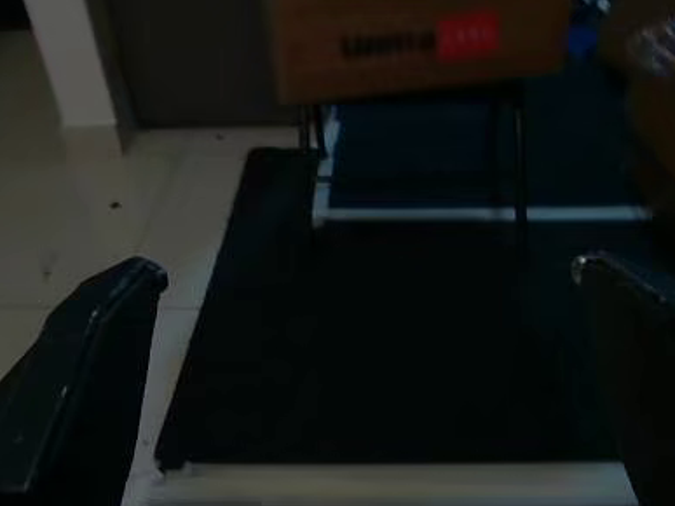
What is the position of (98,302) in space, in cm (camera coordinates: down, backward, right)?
(0.6, -8.7, -2.9)

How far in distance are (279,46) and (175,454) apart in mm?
583

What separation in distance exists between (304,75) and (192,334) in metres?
0.48

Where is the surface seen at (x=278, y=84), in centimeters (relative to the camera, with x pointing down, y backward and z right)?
(-23.7, -98.4, -8.4)

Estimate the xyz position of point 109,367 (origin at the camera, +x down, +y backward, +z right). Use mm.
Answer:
(13, -83, -27)

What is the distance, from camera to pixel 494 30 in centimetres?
97.7

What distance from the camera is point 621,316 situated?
0.316ft

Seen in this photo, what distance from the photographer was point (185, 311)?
49.19 inches

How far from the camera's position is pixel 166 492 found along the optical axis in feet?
3.18

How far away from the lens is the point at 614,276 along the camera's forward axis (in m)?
0.10

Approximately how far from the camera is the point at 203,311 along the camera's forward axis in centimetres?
123.7

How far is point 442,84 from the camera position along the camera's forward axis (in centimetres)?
102.2

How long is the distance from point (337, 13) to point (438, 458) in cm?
60.9

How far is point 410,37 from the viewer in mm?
963

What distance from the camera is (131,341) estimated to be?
0.301 ft
